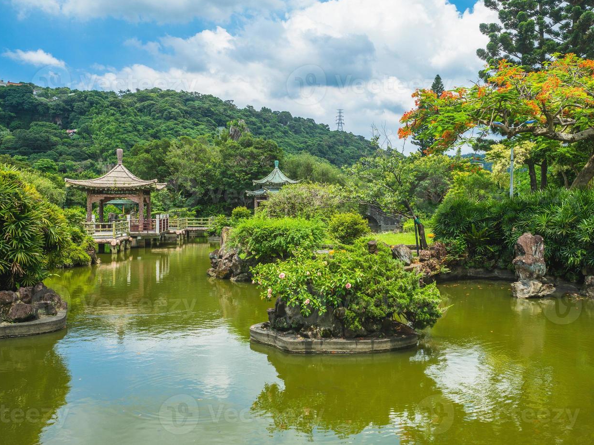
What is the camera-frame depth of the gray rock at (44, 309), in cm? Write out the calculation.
Opposite edges: (36, 309), (56, 309)
Real span across the line of sight ~ 30.8 cm
Span in pixels = 56 - 36 = 20 px
Focal length ~ 490 px
Distance from the camera = focal length * real span / span in pixels = 490 * 30.8 / 20 = 754.6 cm
